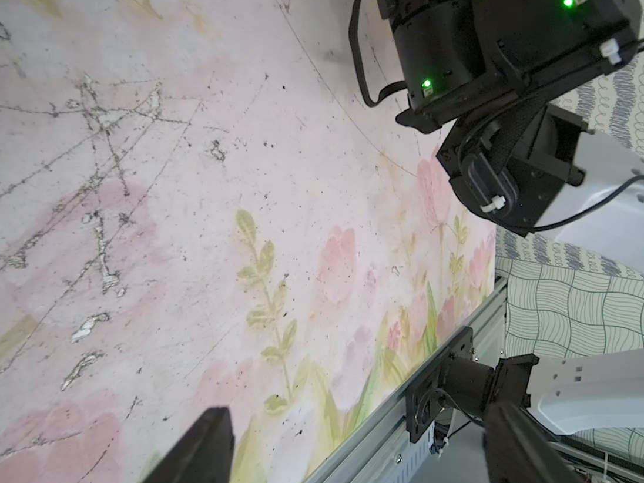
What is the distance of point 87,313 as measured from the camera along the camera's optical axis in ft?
0.693

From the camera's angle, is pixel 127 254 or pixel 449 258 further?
pixel 449 258

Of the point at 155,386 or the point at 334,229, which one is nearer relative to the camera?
the point at 155,386

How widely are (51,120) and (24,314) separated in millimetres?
82

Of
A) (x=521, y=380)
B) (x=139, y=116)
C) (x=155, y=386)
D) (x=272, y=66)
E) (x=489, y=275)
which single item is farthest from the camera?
(x=489, y=275)

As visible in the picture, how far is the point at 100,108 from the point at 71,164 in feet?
0.094

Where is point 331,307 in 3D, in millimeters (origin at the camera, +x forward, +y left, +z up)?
(357, -10, -53)

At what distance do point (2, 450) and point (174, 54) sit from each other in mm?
193

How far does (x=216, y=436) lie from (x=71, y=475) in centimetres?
17.5

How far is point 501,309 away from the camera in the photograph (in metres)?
0.762

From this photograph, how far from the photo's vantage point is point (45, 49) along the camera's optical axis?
18.0 cm

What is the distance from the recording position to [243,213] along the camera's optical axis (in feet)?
0.893

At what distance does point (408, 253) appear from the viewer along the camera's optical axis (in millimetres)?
453

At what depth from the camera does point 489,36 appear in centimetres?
18.8

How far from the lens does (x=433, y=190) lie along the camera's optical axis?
0.485 metres

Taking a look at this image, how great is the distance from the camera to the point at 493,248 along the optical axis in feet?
2.271

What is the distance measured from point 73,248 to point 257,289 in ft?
0.388

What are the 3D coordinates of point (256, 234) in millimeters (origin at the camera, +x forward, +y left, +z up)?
(283, 44, 6)

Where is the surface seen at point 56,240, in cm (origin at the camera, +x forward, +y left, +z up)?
(19.6, 12.1, 0.2)

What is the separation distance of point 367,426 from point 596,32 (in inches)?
15.11

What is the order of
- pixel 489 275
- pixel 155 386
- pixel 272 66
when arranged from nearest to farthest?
1. pixel 155 386
2. pixel 272 66
3. pixel 489 275

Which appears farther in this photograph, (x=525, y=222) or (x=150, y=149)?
(x=525, y=222)

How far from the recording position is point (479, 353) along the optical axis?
2.229 ft
